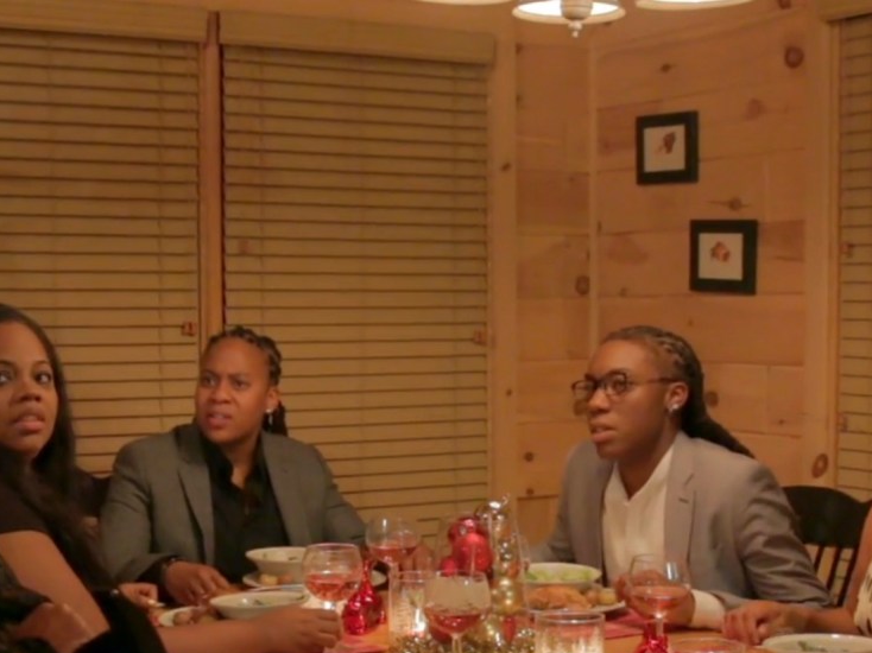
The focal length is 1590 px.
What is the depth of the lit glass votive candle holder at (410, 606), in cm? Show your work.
Edges: (410, 569), (406, 639)
Physical span ≈ 11.7 cm
Span in the image = √((410 − 406)² + (639 − 569)²) = 70 px
Depth = focal length × physical span / span in the image = 1590 × 11.7 / 70 = 265.8 cm
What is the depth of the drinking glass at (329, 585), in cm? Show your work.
Edges: (341, 543), (341, 638)
Physical span ≈ 16.3 cm
Span in the image = 638 − 543 = 95 px
Depth = focal length × physical span / span in the image = 1590 × 16.3 / 95 = 272.8 cm
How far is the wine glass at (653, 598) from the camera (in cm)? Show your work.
Edges: (676, 562), (639, 614)
Physical span ≈ 9.3 cm
Span in the image = √((676 − 639)² + (614 − 562)²) = 64 px
Depth = focal length × physical span / span in the image = 1590 × 9.3 / 64 = 231.0 cm
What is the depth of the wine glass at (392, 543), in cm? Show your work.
Edges: (392, 517), (392, 571)
Physical span ≈ 10.0 cm
Span in the image = 571 − 517 = 54 px
Depth = focal length × physical span / span in the image = 1590 × 10.0 / 54 = 294.4 cm
